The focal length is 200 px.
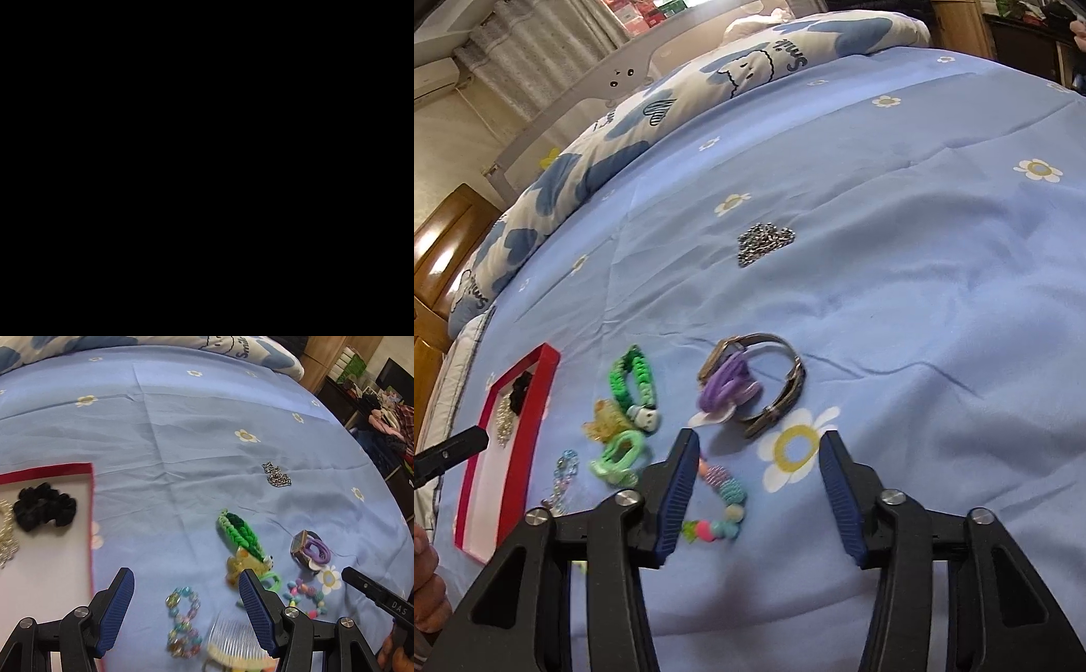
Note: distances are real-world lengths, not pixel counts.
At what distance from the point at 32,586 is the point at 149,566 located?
130mm

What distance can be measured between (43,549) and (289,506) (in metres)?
0.34

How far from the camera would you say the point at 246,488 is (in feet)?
1.00

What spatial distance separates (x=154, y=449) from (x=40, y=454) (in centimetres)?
18.3

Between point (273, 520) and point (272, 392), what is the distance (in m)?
0.57

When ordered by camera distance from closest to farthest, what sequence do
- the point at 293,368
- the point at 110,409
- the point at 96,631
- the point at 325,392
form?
1. the point at 96,631
2. the point at 110,409
3. the point at 293,368
4. the point at 325,392

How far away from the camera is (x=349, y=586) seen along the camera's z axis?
24.1 centimetres

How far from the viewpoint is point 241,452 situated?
355 mm

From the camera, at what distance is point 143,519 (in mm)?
224

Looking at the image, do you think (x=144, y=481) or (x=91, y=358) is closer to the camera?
(x=144, y=481)

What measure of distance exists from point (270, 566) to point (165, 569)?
0.12m

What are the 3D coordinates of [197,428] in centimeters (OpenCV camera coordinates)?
(-1.5, -13.7, 35.3)

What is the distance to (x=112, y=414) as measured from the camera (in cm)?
31.5

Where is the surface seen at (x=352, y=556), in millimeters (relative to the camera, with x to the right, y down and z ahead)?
(247, 80, 269)

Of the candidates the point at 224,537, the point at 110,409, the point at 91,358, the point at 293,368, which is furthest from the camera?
the point at 293,368

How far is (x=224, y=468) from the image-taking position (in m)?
0.32

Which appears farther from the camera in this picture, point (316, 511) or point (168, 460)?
point (316, 511)

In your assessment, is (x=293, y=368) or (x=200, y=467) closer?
(x=200, y=467)

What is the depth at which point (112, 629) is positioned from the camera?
0.226 ft

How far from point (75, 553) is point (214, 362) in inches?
31.29

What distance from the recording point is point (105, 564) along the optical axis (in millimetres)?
180

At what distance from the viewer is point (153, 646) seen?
14.7 cm

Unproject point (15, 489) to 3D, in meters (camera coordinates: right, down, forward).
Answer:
(-0.252, -0.026, 0.181)
